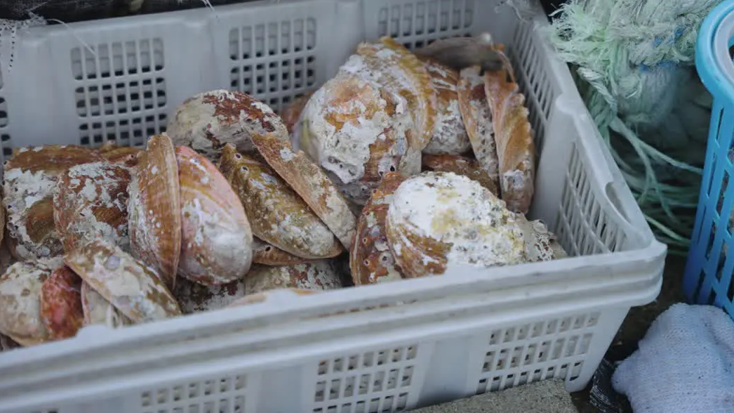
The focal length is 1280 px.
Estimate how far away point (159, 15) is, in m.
1.167
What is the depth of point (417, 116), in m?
1.171
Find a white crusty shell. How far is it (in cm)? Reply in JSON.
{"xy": [450, 226], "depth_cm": 102.0}
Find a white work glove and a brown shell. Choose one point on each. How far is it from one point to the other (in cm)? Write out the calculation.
White work glove: pixel (689, 365), depth ≈ 107.1 cm
Brown shell: pixel (156, 208), depth ≈ 101.0 cm
Offset across the image ≈ 45.5 cm
Depth offset = 107.1 - 101.0 = 6.1 cm
Total distance = √(offset across the image² + depth offset²) = √(45.5² + 6.1²) = 45.9 cm
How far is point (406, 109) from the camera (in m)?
1.148
